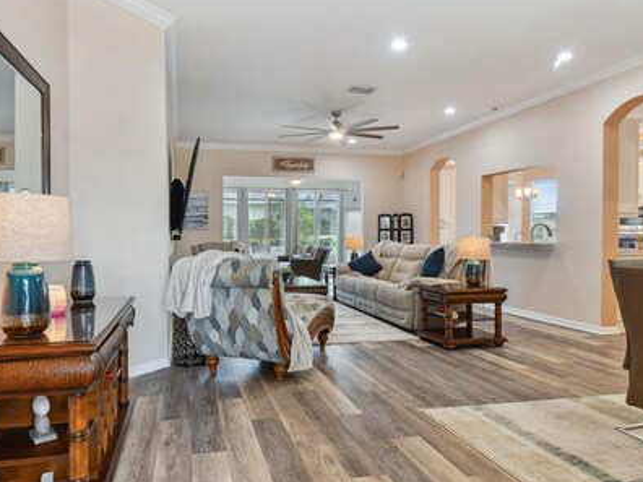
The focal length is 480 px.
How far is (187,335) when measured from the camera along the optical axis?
157 inches

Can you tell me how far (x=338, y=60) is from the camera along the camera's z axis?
16.2 ft

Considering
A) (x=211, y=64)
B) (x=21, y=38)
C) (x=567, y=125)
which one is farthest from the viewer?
(x=567, y=125)

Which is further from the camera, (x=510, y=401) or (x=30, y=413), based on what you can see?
(x=510, y=401)

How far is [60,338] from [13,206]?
1.67ft

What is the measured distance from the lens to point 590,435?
2.90 m

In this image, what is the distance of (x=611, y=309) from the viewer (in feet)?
18.5

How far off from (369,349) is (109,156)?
9.84 ft

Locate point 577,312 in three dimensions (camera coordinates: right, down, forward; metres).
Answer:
(2.95, 0.83, 5.92)

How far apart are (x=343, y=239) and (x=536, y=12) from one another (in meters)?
7.51

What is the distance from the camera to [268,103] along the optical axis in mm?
6412

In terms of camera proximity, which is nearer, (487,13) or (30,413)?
(30,413)

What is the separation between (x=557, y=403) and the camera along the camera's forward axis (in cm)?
342

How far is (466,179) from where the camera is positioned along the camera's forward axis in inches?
315

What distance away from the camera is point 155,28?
151 inches

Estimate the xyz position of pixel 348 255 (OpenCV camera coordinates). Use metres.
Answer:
(0.56, 0.32, 10.85)

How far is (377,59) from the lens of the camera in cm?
494

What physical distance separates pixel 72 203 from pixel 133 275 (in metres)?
0.72

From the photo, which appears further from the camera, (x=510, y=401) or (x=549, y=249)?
(x=549, y=249)

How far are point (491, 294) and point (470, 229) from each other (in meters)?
3.00

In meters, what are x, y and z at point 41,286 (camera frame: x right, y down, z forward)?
(-1.06, 0.17, 1.71)

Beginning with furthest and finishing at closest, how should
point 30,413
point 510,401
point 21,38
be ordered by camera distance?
point 510,401
point 21,38
point 30,413

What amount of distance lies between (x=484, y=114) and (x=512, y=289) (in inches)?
102
